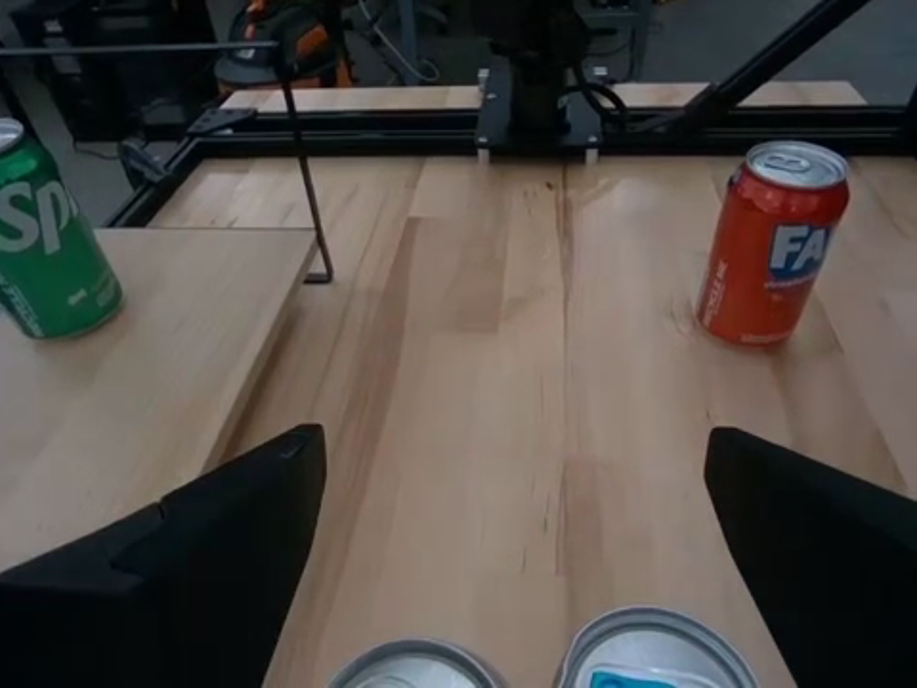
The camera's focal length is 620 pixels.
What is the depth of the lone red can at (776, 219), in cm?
37.7
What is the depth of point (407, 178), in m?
0.616
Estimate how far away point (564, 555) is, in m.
0.319
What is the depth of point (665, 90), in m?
0.730
